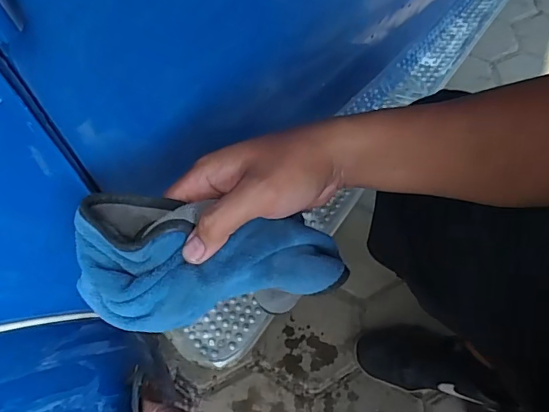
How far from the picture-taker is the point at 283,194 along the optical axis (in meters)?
0.32

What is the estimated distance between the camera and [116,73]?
1.156ft

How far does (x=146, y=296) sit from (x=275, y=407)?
0.61 meters

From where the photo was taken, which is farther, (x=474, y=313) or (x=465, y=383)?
(x=465, y=383)

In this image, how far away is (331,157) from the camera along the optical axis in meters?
0.34

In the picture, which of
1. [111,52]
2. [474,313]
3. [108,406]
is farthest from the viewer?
[474,313]

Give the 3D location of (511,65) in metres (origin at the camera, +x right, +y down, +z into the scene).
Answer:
(0.653, -0.388, 1.281)

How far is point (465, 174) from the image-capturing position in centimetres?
37.2

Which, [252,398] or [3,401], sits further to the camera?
[252,398]

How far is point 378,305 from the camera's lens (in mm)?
936

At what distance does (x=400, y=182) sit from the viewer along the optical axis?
38.4 centimetres

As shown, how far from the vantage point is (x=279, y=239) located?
1.119 feet

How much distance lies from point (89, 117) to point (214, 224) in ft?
0.45

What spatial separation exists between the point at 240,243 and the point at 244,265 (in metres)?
0.02

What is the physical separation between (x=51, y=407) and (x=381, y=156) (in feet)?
1.24

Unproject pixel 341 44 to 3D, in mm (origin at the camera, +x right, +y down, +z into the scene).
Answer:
(170, -409, 1180)

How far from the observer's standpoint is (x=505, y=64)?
1.28 metres

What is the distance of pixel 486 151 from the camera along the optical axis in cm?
36.0

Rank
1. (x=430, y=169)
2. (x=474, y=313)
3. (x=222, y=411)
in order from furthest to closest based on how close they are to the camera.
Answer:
(x=222, y=411) > (x=474, y=313) > (x=430, y=169)

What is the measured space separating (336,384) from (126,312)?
628mm

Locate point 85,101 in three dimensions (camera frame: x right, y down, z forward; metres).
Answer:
(-0.141, -0.078, 0.348)

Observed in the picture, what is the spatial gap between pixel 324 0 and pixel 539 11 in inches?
28.21
